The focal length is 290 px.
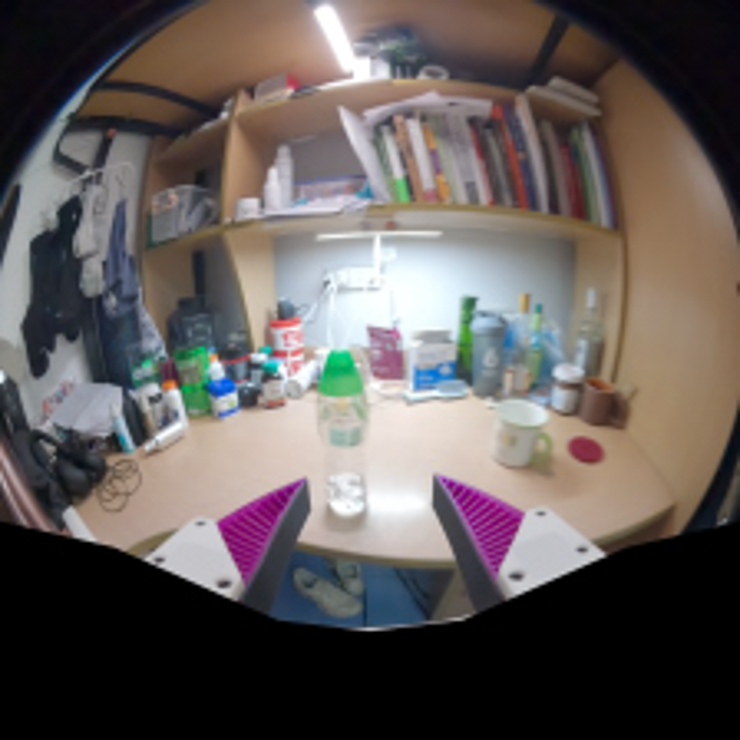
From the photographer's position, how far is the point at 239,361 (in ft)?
2.434

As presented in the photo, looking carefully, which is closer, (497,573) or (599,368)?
(497,573)

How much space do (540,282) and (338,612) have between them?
1.354 m

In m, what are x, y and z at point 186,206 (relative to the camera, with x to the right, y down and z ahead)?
(-0.526, -0.464, 0.598)

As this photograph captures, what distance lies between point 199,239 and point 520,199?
0.834 m

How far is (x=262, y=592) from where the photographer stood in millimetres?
70

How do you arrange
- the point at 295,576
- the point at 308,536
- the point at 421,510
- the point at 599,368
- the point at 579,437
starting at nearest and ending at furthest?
the point at 308,536 → the point at 421,510 → the point at 579,437 → the point at 599,368 → the point at 295,576

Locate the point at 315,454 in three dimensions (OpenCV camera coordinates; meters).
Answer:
(-0.101, 0.157, 0.510)

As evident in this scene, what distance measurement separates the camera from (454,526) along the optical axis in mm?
111

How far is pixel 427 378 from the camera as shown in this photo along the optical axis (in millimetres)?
764

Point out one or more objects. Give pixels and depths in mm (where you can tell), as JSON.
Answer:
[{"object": "tall water bottle", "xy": [341, 401]}, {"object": "small clear glass tumbler", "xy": [345, 497]}, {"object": "squat glass jar", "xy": [566, 391]}, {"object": "pale wooden desk", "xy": [414, 490], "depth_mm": 414}]

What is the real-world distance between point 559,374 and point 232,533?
71.8 centimetres

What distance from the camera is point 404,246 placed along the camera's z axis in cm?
89.3

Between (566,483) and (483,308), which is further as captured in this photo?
(483,308)

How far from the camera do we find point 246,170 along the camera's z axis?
60.3cm

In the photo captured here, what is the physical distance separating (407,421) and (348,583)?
71.1cm

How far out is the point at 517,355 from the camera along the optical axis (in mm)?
675

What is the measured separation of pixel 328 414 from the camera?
12.48 inches
